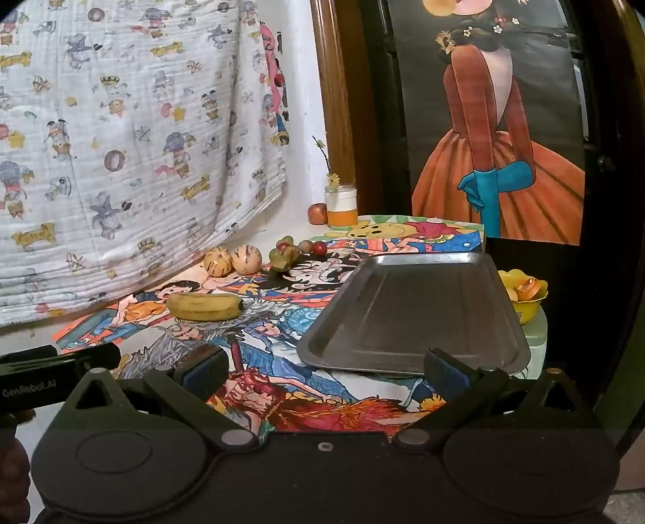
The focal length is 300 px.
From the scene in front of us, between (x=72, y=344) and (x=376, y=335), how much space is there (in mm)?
398

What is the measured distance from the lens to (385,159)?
3.085 feet

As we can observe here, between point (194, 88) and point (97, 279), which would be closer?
point (97, 279)

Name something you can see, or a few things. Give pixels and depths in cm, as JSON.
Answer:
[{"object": "empty metal tray", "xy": [415, 319], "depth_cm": 31.2}, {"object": "small red-orange fruit", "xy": [317, 213], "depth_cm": 80.3}, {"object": "painted panel", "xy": [496, 121], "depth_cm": 71.3}, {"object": "yellow bowl", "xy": [524, 294], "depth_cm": 65.3}]

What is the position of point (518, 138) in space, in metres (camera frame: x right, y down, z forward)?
(0.575, -0.418, 0.699)

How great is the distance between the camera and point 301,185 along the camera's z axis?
2.710 ft

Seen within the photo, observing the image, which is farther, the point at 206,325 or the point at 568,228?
the point at 568,228

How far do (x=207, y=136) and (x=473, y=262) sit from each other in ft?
1.691

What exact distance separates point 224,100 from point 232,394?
0.550 metres

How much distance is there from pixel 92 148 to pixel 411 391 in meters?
0.510

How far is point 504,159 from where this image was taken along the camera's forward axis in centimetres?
74.9

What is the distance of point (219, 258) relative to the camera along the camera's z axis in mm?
492

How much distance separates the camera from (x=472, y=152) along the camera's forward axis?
79.1 cm

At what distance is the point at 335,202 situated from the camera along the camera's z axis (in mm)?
733

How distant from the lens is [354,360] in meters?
0.253

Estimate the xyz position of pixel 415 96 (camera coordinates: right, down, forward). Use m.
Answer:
(0.284, -0.575, 0.803)

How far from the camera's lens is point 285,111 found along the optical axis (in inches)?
28.38

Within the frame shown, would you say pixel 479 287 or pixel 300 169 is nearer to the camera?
pixel 479 287
